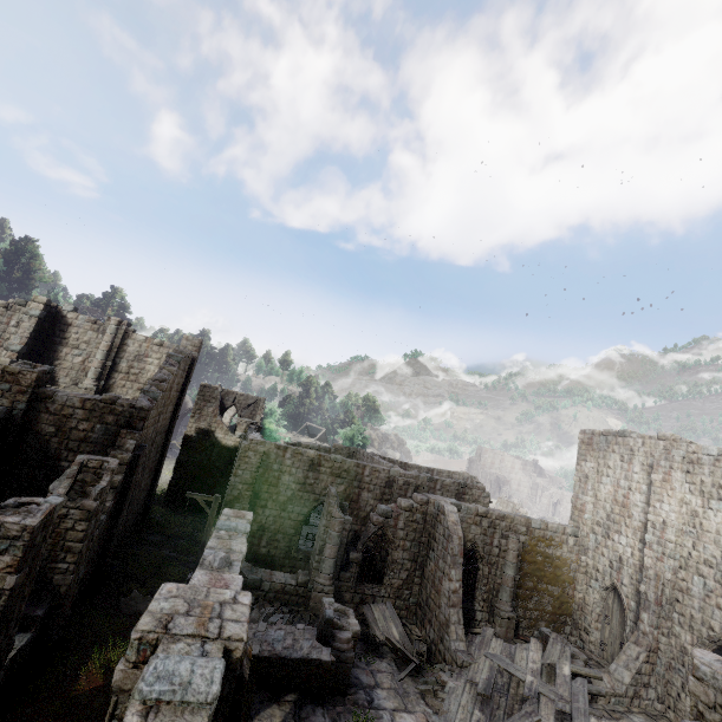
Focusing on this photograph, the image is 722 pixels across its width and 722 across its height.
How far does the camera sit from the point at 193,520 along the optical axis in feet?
97.3

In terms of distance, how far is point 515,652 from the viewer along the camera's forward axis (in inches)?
603

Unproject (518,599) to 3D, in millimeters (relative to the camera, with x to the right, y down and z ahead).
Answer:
(8664, 13201, 20879)

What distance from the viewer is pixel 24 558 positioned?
27.2 ft

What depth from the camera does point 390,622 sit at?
17265mm

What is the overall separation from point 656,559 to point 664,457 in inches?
189

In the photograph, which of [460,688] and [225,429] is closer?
[460,688]

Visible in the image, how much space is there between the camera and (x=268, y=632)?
13.3m

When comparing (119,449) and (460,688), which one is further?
(119,449)

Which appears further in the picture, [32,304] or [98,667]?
[32,304]

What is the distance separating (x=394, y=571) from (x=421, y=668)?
14.6 ft

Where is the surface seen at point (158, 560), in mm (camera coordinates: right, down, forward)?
(-10712, 10629, 20159)

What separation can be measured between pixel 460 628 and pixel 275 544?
10.7 meters

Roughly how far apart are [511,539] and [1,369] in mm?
25948

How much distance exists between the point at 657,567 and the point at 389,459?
19954 mm

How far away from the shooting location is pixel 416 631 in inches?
720

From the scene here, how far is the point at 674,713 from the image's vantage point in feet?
52.7

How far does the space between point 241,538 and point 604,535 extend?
2166 centimetres

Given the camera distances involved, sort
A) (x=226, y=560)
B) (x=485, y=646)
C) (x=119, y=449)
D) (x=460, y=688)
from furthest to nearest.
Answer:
1. (x=119, y=449)
2. (x=485, y=646)
3. (x=460, y=688)
4. (x=226, y=560)

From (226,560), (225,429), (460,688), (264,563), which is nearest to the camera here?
(226,560)

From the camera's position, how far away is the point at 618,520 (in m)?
20.6

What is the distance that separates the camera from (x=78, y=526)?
12.4m

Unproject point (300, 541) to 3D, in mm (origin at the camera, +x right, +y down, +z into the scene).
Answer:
(-4354, 13123, 27425)
